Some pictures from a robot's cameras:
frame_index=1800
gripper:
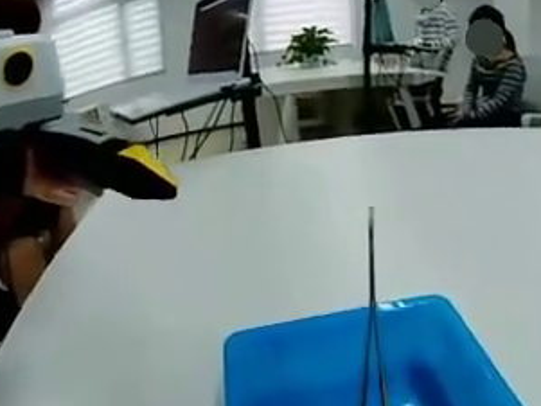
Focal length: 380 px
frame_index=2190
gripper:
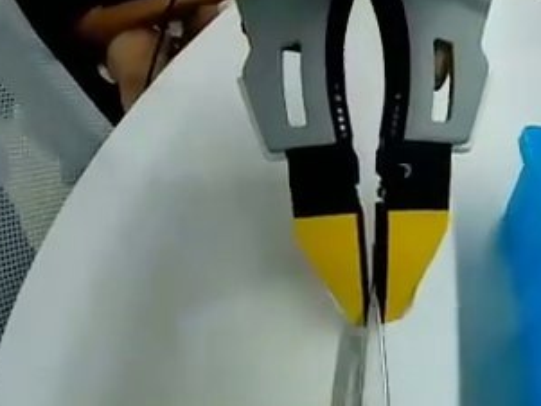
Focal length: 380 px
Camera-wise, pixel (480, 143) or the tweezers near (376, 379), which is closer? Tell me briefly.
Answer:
The tweezers near (376, 379) is the nearer one.
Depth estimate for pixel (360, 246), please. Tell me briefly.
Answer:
Approximately 11.9cm.
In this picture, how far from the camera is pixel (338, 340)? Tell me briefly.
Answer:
Pixel (338, 340) sits about 13.9cm away.
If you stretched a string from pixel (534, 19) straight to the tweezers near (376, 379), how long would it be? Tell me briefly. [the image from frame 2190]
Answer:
About 48.9cm.
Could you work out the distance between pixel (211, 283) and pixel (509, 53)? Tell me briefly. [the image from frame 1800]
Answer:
About 209.4cm, straight-line.
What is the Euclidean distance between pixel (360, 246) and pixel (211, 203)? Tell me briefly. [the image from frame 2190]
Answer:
They're about 10.4cm apart.
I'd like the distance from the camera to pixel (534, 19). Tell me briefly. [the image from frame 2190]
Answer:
Somewhere near 36.4cm.
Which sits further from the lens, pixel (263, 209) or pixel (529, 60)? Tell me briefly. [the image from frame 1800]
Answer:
Farther: pixel (529, 60)
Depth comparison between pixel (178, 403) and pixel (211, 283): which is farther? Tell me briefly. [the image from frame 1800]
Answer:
Pixel (211, 283), it's more distant.
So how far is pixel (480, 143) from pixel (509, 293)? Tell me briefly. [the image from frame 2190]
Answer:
I get 10.7cm.
